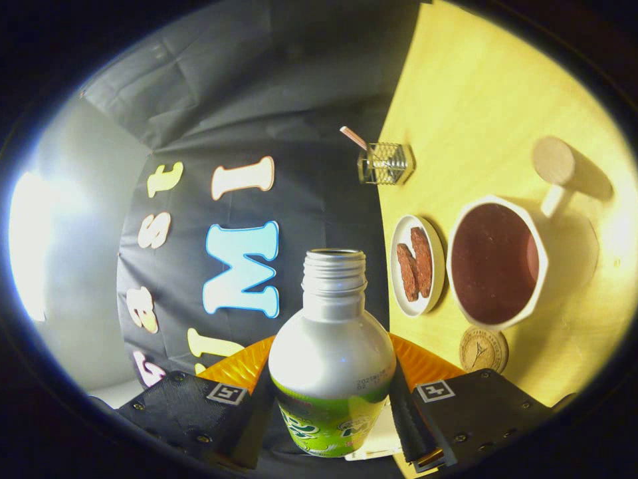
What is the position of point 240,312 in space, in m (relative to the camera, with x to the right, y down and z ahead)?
(-0.257, 0.266, 0.639)

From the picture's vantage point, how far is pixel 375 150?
40.1cm

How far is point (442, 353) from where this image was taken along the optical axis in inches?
9.11

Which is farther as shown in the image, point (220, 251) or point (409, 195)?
point (220, 251)

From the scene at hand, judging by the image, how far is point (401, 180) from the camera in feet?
1.345

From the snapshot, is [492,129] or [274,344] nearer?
[274,344]

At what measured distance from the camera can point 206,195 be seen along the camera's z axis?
0.784m

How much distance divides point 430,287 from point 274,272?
49.2 centimetres

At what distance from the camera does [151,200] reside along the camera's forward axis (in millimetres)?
842

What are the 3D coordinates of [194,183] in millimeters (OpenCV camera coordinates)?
(-547, -281, 815)

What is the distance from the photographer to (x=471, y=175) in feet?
0.660

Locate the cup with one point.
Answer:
(494,263)

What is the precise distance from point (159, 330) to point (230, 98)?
3.754ft

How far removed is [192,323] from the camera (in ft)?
2.116

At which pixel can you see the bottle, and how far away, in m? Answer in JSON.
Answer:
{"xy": [331, 346], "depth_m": 0.081}

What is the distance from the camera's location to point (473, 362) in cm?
15.6

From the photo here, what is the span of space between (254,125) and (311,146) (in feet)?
1.003

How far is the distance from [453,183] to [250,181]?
707 mm

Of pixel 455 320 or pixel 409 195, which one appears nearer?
pixel 455 320
